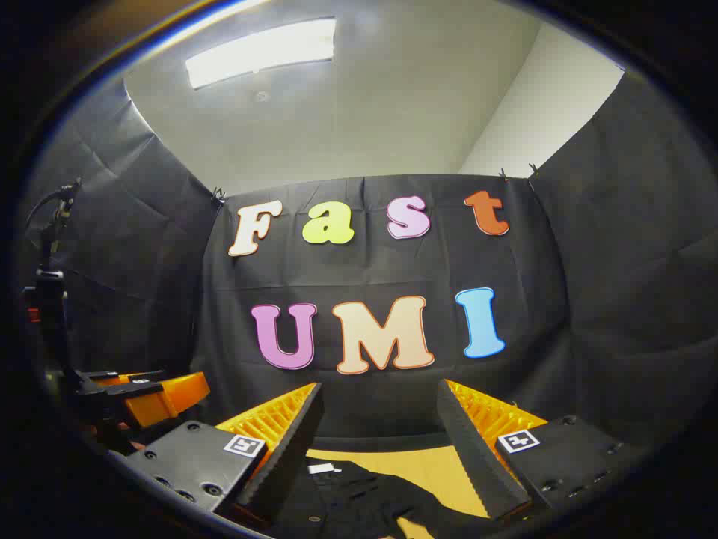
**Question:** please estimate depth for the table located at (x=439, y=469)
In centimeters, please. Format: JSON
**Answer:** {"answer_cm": 43.1}

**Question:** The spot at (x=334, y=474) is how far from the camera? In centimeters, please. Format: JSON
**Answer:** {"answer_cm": 44.8}

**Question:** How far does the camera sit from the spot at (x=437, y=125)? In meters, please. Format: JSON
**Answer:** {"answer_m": 1.844}

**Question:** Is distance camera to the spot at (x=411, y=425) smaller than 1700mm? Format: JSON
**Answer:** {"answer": true}

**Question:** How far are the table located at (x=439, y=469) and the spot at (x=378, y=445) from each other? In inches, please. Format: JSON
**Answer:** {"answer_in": 13.0}

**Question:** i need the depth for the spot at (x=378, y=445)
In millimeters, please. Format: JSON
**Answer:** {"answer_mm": 694}

